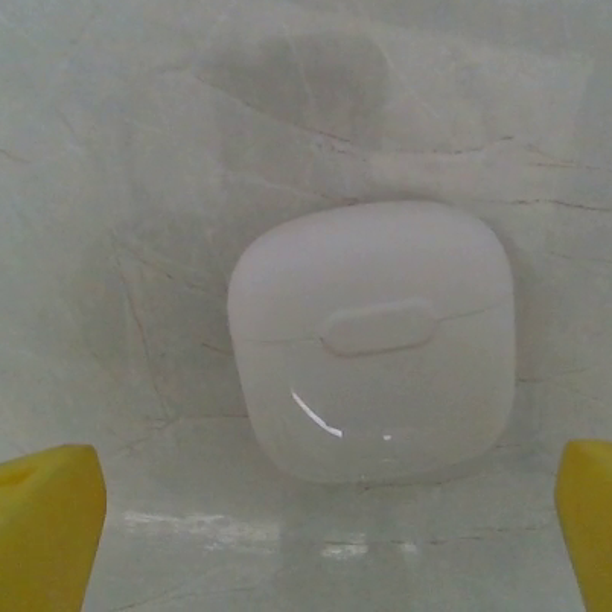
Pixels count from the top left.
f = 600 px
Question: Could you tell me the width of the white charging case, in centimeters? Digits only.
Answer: 4.4

